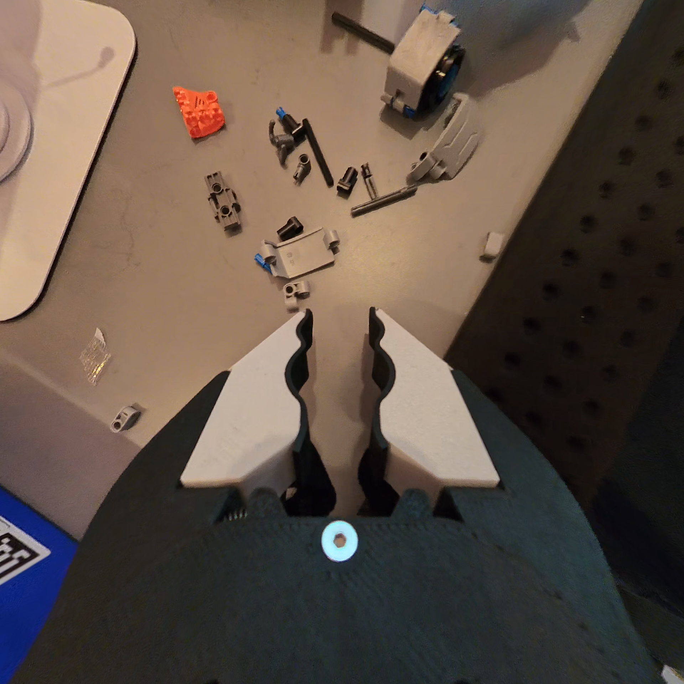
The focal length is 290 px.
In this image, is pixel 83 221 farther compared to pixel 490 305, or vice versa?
pixel 83 221

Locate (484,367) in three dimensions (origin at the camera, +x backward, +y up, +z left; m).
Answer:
(-0.154, -0.014, -0.076)

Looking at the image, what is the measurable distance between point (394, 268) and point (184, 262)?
0.135 metres

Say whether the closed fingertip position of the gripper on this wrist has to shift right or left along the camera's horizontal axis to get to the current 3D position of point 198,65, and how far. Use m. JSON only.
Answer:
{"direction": "left", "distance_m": 0.098}

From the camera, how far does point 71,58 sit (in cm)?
19.6

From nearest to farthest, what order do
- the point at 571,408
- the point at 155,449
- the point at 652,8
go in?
the point at 155,449 < the point at 571,408 < the point at 652,8

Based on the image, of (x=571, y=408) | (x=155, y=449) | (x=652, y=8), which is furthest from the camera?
(x=652, y=8)

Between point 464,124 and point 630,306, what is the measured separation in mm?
136

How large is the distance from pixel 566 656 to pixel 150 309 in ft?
0.722

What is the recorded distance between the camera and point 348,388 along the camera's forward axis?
17.5 centimetres

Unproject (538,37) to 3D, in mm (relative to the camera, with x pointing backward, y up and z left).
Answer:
(-188, 199, -128)

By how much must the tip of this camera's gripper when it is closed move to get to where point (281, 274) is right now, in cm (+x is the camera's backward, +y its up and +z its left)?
(-2.2, 2.6, 3.6)

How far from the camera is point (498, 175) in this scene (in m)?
0.182

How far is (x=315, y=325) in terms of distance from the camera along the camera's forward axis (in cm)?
17.9

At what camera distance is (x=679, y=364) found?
0.547 feet

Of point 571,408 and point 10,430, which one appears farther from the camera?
point 10,430

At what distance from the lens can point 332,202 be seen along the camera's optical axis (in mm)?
185

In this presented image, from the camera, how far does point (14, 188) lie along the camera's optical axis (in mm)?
190

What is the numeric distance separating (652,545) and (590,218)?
26.8 centimetres

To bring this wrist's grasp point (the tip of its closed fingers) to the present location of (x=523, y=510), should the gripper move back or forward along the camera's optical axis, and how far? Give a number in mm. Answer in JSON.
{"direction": "back", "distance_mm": 95}

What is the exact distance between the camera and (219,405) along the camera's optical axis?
8.1cm

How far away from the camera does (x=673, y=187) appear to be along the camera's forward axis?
15.6 centimetres

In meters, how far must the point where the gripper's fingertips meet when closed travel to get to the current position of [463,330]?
0.073

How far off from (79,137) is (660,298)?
0.364m

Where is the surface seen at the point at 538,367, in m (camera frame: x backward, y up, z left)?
(-0.152, -0.014, -0.104)

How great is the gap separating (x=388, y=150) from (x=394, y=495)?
20.9 centimetres

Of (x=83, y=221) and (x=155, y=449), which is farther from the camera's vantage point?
(x=83, y=221)
